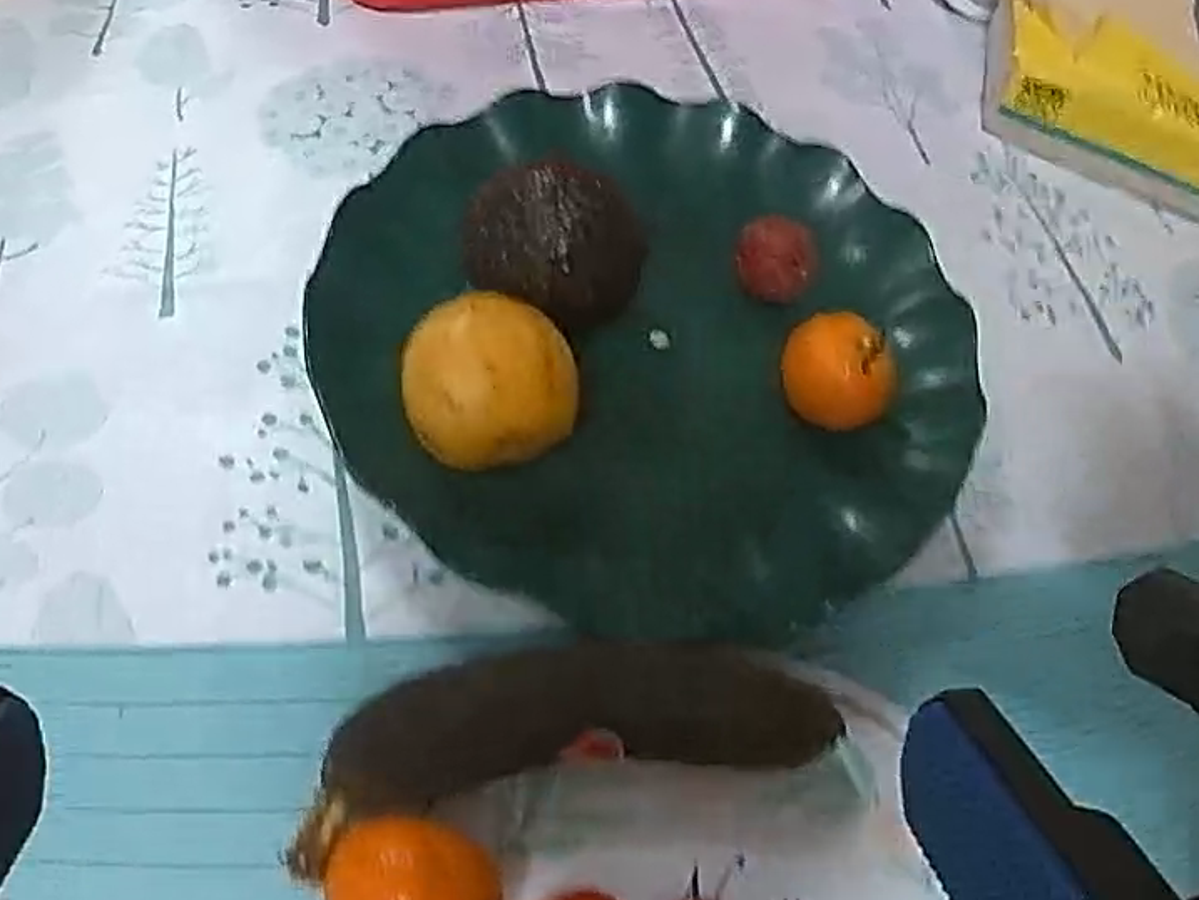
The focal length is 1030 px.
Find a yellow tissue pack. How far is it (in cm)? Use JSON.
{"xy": [1121, 86], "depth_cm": 40.4}
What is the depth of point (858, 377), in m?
0.325
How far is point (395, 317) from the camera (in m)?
0.363
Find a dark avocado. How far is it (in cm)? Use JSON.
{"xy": [552, 245], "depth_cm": 32.7}
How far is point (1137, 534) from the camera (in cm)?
32.8
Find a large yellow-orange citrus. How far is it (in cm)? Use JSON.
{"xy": [489, 382], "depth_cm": 30.3}
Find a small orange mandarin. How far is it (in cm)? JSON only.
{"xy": [413, 884], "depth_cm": 22.7}
